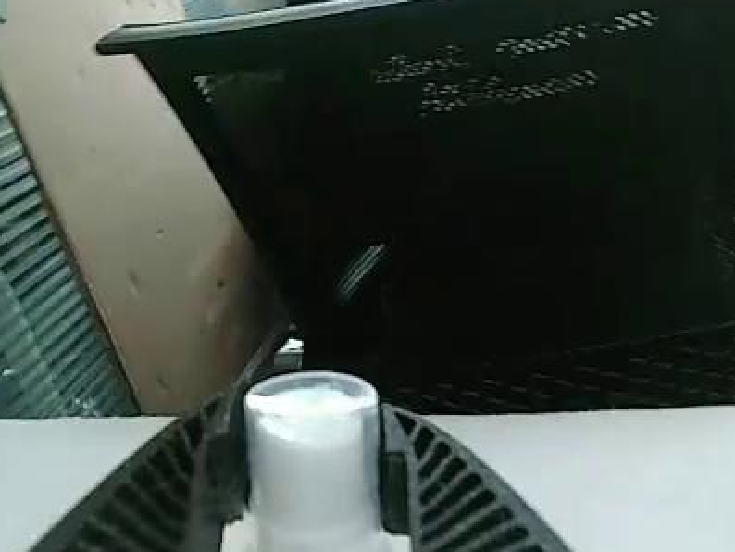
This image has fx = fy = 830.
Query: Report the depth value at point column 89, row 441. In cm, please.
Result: 52.0 centimeters.
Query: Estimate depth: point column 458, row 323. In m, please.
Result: 0.630 meters.
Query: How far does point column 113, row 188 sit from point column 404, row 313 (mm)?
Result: 719 millimeters.
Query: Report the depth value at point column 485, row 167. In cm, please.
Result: 54.1 centimeters.
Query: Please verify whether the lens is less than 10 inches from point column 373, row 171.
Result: No.
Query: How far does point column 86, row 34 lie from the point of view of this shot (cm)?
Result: 120.8 centimeters.
